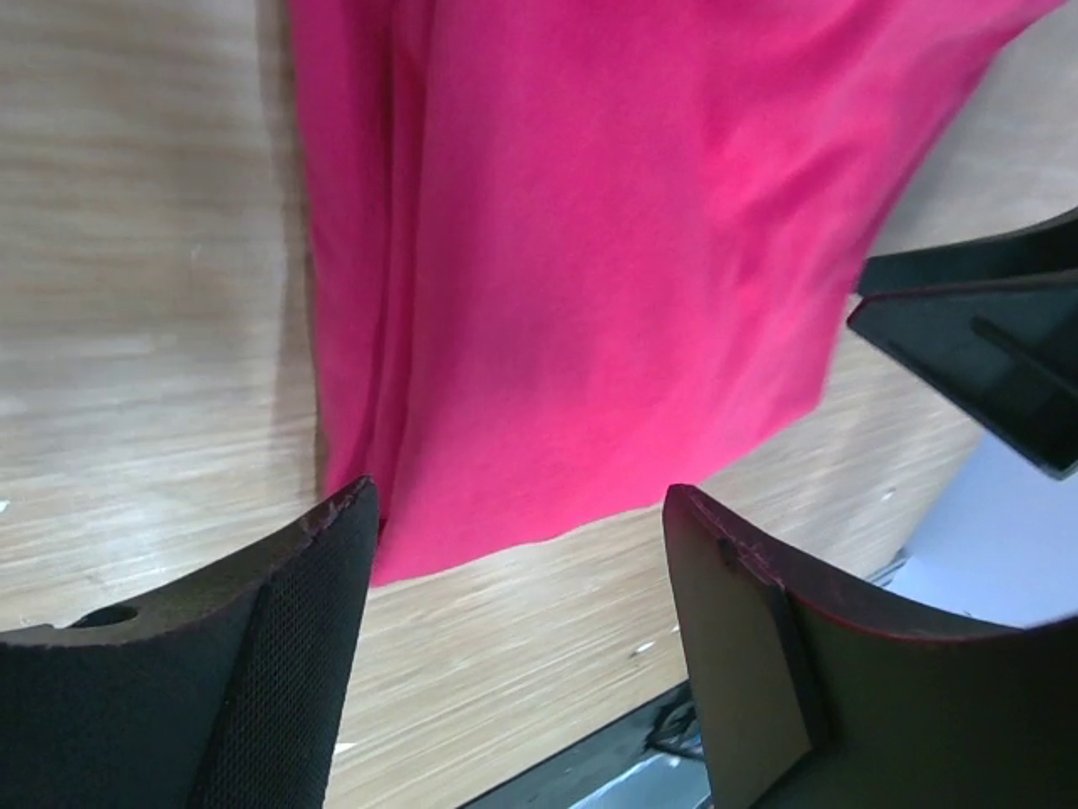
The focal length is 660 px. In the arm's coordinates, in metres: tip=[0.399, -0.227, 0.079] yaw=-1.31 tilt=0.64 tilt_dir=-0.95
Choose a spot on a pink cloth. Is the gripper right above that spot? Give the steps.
Pink cloth: at (597, 214)
Going straight down, the gripper lands at: (459, 420)
Error right in the picture ≈ 0.039 m
Error up in the picture ≈ 0.046 m
Picture right, in the arm's axes = (cos(yaw), sin(yaw)) = (cos(-1.31), sin(-1.31)) = (0.258, -0.966)
Picture up, in the arm's axes = (-sin(yaw), cos(yaw)) = (0.966, 0.258)
Move = error right × picture right + error up × picture up = 0.039 × (0.258, -0.966) + 0.046 × (0.966, 0.258) = (0.054, -0.026) m
New position = tip + move = (0.399, -0.227) + (0.054, -0.026) = (0.453, -0.253) m
Distance to move = √(0.054² + (-0.026)²) = 0.060 m
Lined up (within 0.02 m)? 0.060 ≥ 0.02, so no
